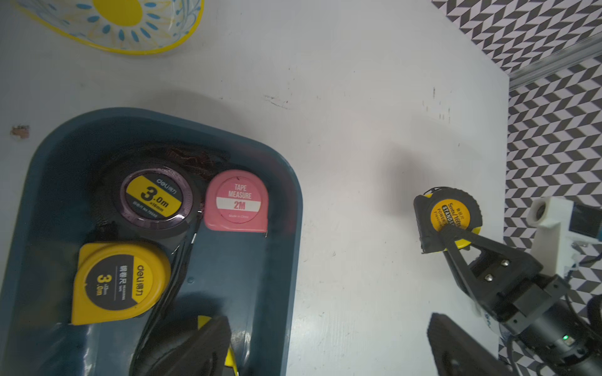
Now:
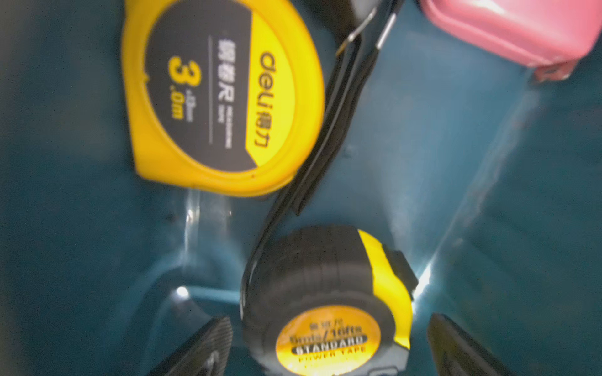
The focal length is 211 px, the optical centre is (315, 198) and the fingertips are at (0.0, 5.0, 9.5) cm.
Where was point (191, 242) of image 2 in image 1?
[92, 359]
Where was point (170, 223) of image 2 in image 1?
[79, 349]
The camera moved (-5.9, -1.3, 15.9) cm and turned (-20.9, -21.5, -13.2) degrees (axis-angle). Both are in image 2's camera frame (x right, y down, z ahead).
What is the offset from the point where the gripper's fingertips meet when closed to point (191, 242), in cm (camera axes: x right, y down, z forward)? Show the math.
In image 1: (92, 359)
Lens distortion: small, but non-square pixels can throw off triangulation
Depth by eye ≈ 10.5 cm
Right of the camera ≈ -6.2 cm
Down from the camera ≈ 2.0 cm
Offset = (right, down, depth) − fingertips = (-6.2, 2.0, 10.5) − (0.0, 5.0, 9.5) = (-6.2, -3.0, 1.0) cm
Would the fingertips close on that exact spot? no
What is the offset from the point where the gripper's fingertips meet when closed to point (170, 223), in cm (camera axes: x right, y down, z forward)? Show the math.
In image 1: (79, 349)
Lens distortion: small
Without the rotation = (79, 349) rotated by (20.9, 21.5, 13.2) degrees = (213, 202)
Shift in x = 213 − 170 = 43 px
Pixels from centre = 213 − 315 = -102 px
Depth = (focal length × move right − pixels from centre × move ahead) ÷ shift = (211 × (-5.9) − (-102) × 15.9) ÷ 43 = (-1244.9 − (-1621.8)) ÷ 43 = 376.9 ÷ 43 = 8.8 cm
Right of the camera = (x − centre x) × depth ÷ focal length = (170 − 315) × 8.8 ÷ 211 = -6.0 cm
Down from the camera = (y − centre y) × depth ÷ focal length = (223 − 198) × 8.8 ÷ 211 = 1.0 cm
Offset = (right, down, depth) − fingertips = (-6.0, 1.0, 8.8) − (0.0, 5.0, 9.5) = (-6.0, -4.0, -0.7) cm
Would the fingertips close on that exact spot? no
